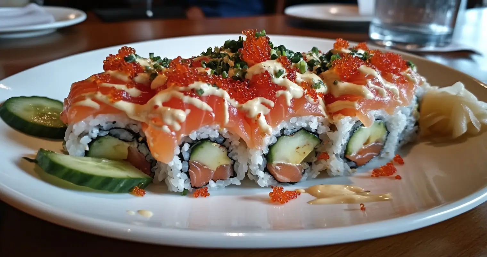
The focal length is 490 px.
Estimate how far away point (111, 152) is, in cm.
19.3
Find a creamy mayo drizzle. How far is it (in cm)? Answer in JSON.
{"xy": [342, 194], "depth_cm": 18.6}
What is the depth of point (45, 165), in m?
0.172
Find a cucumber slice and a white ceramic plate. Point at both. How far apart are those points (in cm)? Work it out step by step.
Cucumber slice: pixel (93, 172), depth: about 17.4 cm
White ceramic plate: pixel (327, 13), depth: about 45.7 cm
Gap across the image: about 17.9 cm
Depth gap = 45.7 - 17.4 = 28.3 cm
Total distance = sqrt(gap across the image^2 + depth gap^2) = sqrt(17.9^2 + 28.3^2) = 33.5 cm
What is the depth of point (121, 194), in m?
0.178
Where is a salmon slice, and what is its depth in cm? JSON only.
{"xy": [375, 81], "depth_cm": 20.4}
